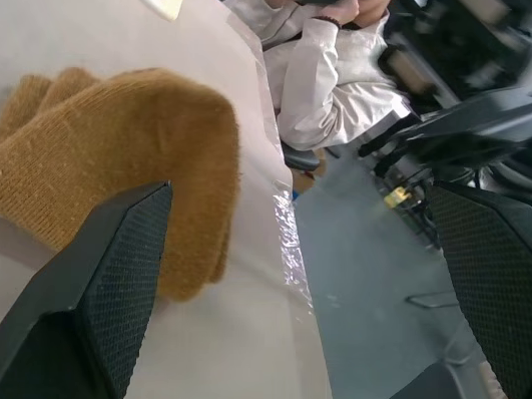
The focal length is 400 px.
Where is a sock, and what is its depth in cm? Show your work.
Location: (113, 153)
Edges: (1, 111), (232, 212)
Span in pixels = √((232 − 1)² + (212 − 111)²) = 252 px
Actual span ≈ 9.7 cm
Distance from the camera = focal length × actual span / span in pixels = 400 × 9.7 / 252 = 15.4 cm
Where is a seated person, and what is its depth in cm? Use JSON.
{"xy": [324, 53], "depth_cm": 85.6}
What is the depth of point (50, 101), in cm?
16.3
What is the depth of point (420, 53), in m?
0.155
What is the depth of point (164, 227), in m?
0.094
